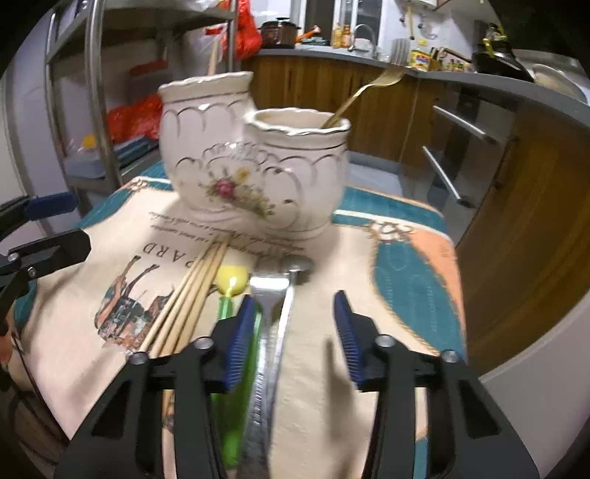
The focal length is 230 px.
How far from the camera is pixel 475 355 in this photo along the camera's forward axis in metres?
0.339

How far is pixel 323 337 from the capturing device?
136 mm

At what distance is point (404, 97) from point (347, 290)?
151.1 centimetres

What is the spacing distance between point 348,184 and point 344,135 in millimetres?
132

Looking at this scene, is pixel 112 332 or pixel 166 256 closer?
pixel 112 332

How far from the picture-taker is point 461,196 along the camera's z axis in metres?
0.543

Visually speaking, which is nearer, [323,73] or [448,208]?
[448,208]

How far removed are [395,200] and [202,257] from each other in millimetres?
222

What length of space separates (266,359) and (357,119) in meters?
1.555

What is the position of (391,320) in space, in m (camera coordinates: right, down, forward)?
(0.068, 0.054, 0.145)

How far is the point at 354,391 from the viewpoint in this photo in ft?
0.358

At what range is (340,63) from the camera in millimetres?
1075

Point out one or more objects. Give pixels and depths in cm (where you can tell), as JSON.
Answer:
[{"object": "steel fork", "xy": [264, 332], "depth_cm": 13.3}, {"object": "gold fork", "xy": [363, 90]}]

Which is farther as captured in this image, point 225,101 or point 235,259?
point 235,259

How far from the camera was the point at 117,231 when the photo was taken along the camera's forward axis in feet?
0.619

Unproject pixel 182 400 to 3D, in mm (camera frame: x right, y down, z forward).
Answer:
(-32, 45, 48)

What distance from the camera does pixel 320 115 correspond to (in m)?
0.178

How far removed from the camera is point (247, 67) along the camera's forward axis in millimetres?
1213
